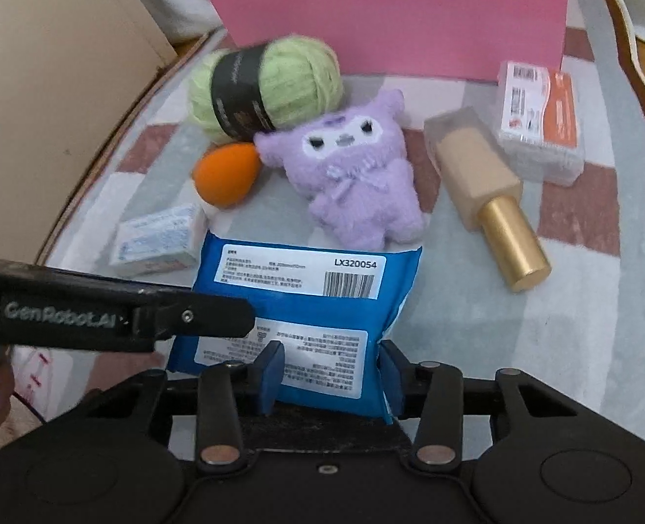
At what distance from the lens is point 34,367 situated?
0.257m

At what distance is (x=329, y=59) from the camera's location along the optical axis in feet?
0.775

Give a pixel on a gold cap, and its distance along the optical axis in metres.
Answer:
(515, 244), 0.160 metres

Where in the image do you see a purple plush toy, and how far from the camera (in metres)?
(356, 173), 0.193 metres

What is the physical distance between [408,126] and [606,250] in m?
0.156

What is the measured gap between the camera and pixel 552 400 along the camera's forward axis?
0.071 meters

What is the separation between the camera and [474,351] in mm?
164

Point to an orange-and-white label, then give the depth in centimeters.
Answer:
(538, 124), 17.7 centimeters

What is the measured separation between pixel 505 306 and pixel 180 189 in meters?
0.255

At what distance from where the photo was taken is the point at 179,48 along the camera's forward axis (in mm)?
462

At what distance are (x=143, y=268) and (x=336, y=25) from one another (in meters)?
0.235

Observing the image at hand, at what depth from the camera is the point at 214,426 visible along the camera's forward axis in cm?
6.6

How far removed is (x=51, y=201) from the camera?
1.117 ft

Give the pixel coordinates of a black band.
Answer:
(240, 93)

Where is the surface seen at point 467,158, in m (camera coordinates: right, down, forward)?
(0.077, -0.056, 0.180)

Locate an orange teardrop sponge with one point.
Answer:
[226,173]

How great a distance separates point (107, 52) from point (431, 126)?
410 mm

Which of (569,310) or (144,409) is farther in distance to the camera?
(569,310)

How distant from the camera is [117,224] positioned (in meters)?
0.297

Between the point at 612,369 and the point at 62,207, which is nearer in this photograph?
the point at 612,369

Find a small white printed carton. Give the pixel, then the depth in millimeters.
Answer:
(155, 241), 241 millimeters

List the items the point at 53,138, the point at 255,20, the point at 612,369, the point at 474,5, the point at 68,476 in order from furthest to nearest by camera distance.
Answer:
1. the point at 53,138
2. the point at 255,20
3. the point at 474,5
4. the point at 612,369
5. the point at 68,476

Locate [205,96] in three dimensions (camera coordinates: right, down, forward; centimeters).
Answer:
(-8.5, -12.0, 23.9)
